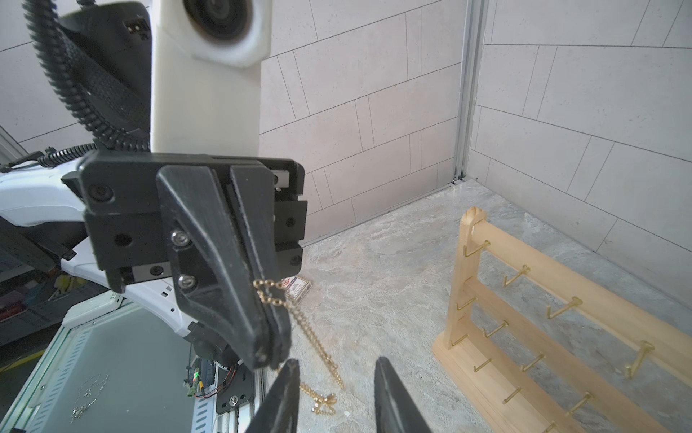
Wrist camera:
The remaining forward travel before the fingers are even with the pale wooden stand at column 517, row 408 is 122 mm.
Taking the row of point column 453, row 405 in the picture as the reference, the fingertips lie above it.
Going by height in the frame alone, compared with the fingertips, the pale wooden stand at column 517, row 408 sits lower.
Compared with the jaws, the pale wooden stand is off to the right.
